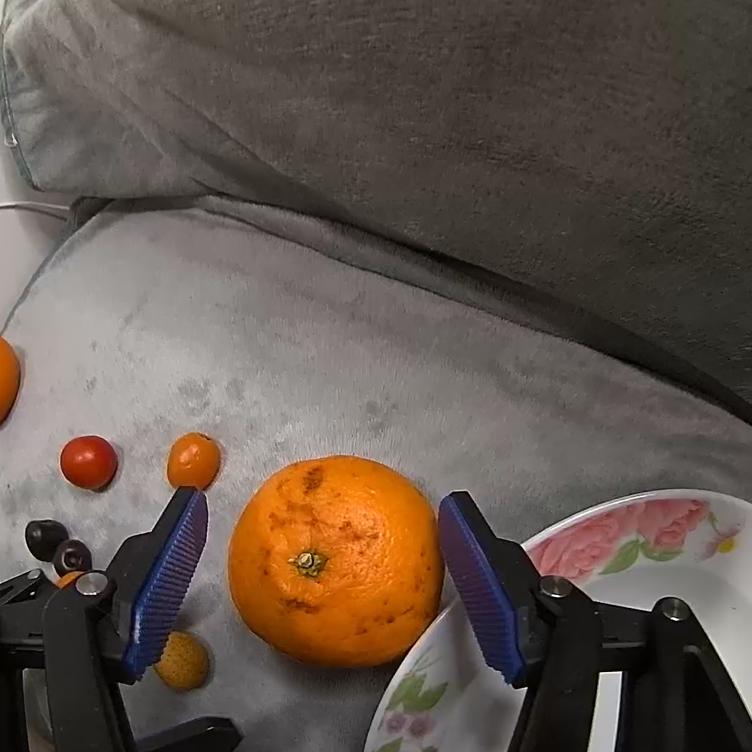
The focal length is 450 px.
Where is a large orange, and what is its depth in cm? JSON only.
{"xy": [336, 563], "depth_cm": 11.4}
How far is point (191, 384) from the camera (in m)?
0.227
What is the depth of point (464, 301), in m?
0.192
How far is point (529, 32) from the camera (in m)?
0.063
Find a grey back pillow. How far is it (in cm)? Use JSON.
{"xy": [460, 109], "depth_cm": 9.6}
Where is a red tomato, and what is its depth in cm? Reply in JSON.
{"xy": [87, 462], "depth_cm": 21.0}
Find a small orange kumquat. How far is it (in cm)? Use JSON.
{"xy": [194, 460], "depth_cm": 19.1}
